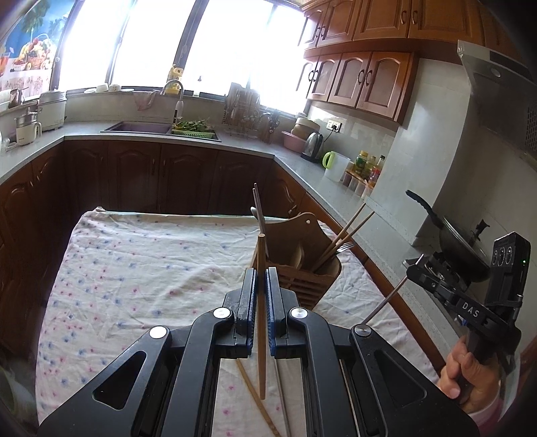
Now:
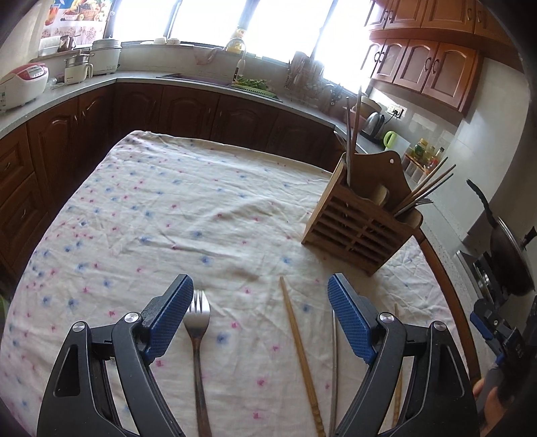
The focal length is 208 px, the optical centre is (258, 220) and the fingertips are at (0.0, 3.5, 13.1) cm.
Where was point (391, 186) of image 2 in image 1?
[311, 242]
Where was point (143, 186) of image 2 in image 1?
[107, 274]
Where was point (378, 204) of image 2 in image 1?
[295, 267]
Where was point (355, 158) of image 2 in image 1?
[272, 227]
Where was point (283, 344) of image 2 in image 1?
[237, 384]
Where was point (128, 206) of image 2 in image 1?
[100, 296]
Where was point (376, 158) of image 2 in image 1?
[292, 222]
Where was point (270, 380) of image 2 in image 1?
[232, 410]
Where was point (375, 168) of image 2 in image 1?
[293, 232]
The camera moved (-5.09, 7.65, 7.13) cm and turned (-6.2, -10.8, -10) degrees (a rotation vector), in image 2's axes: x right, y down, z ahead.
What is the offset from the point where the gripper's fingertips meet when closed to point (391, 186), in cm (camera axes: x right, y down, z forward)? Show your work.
Same point in image 1: (311, 242)
Lens distortion: too large to triangulate
Depth by eye ≈ 27.3 cm
Right of the camera ≈ 20.9 cm
Down from the camera ≈ -5.4 cm
From the fingertips = (right, down, depth) - fingertips = (20.9, -5.4, 27.3) - (0.0, 3.5, 13.1) = (20.9, -8.9, 14.2) cm
Is that point where the fingertips would close? no
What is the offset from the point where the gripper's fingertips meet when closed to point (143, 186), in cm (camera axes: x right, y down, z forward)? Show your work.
Same point in image 1: (107, 274)
Lens distortion: too large to triangulate
Depth by eye ≈ 30.0 cm
Right of the camera ≈ -18.8 cm
Down from the camera ≈ -5.7 cm
From the fingertips = (right, down, depth) - fingertips = (-18.8, -5.7, 30.0) - (0.0, 3.5, 13.1) = (-18.8, -9.2, 16.9) cm
Is that point where the fingertips would close? no
